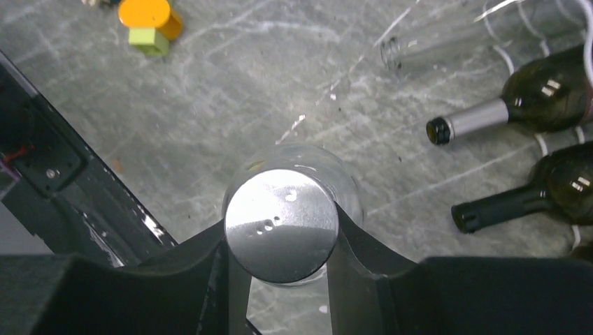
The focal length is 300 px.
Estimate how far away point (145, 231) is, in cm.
36.8
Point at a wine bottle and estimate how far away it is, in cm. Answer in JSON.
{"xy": [556, 193], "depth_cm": 27.3}
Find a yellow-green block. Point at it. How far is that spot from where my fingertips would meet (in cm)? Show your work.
Where the fingertips would meet: at (290, 204), depth ~ 14.9 cm
Yellow-green block: at (149, 41), depth ~ 34.7 cm
Ahead = object depth - fingertip depth = 34.7 - 14.9 = 19.8 cm
Right of the fingertips ~ -17.0 cm
Down from the fingertips ~ -16.3 cm
Distance = sqrt(ahead**2 + right**2 + down**2) = sqrt(19.8**2 + (-17.0)**2 + (-16.3)**2) = 30.8 cm
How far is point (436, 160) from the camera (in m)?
0.342
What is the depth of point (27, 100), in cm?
38.5
